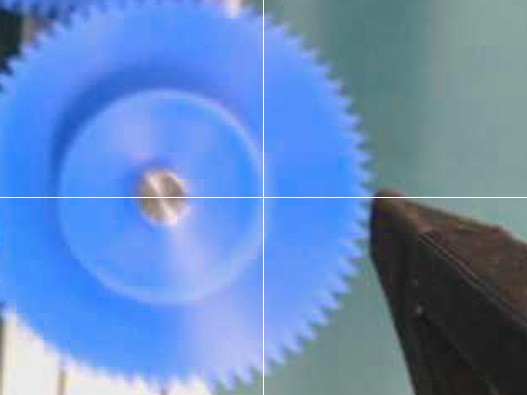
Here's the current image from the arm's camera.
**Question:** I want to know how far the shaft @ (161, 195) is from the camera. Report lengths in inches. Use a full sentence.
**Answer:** From the lens, the shaft @ (161, 195) is about 8.7 inches away.

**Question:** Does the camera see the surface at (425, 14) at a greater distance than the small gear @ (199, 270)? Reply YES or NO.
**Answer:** YES

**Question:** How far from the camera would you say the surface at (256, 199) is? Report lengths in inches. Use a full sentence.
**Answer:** From the viewpoint of this photo, the surface at (256, 199) is 9.0 inches away.

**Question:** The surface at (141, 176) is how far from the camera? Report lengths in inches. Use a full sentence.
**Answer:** The picture puts the surface at (141, 176) at a depth of 8.7 inches.

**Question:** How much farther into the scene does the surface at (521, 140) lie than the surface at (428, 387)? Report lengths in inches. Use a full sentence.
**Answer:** How much farther the surface at (521, 140) is than the surface at (428, 387) from the camera: 7.1 inches.

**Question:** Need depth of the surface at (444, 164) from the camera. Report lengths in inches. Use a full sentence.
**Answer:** The surface at (444, 164) has a depth from the camera of 12.4 inches.

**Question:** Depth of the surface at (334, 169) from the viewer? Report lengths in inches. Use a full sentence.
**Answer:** The surface at (334, 169) appears at a camera distance of 9.2 inches.

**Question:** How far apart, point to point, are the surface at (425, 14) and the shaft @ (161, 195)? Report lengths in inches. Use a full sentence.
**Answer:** The surface at (425, 14) and the shaft @ (161, 195) sit about 5.1 inches from each other.

